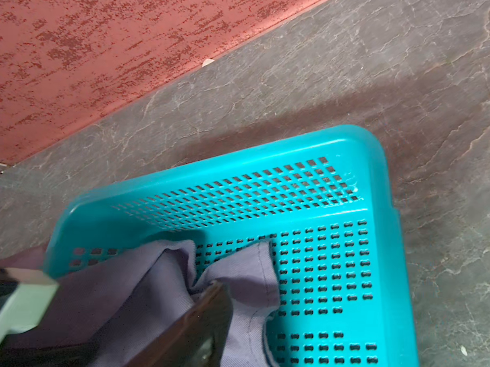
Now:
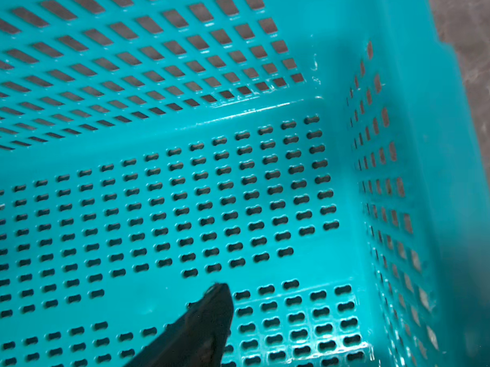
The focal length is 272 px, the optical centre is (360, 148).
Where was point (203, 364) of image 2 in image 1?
on the gripper
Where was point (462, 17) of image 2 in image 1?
out of view
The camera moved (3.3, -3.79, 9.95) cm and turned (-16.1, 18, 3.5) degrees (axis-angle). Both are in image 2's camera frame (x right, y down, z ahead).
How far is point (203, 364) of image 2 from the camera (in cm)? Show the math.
Same point in image 1: it moves with the camera, so can't triangulate
Depth ≈ 8.2 cm
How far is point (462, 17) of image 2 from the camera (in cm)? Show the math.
Same point in image 1: out of view, so can't triangulate
Depth ≈ 17.8 cm
